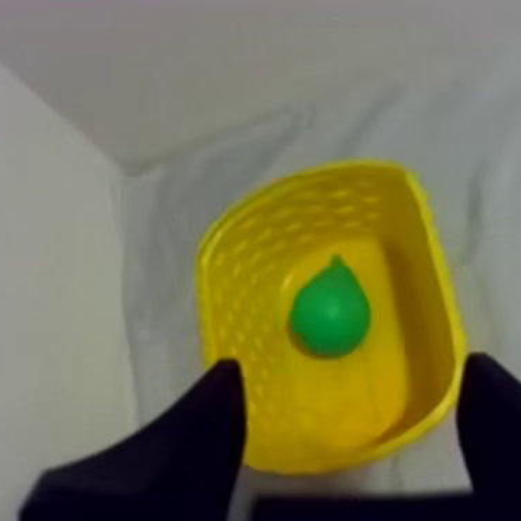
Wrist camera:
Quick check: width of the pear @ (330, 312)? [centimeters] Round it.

7

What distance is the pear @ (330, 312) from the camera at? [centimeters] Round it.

41

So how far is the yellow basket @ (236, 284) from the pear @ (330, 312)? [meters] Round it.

0.11

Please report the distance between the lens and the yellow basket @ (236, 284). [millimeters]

480

